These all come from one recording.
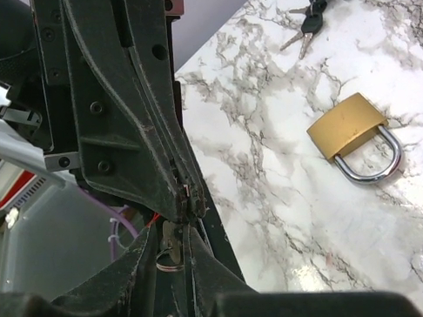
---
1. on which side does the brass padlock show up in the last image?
right
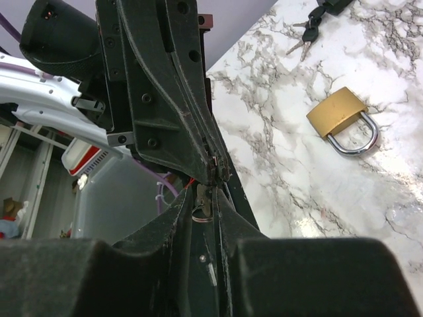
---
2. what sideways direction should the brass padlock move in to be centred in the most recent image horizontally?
left
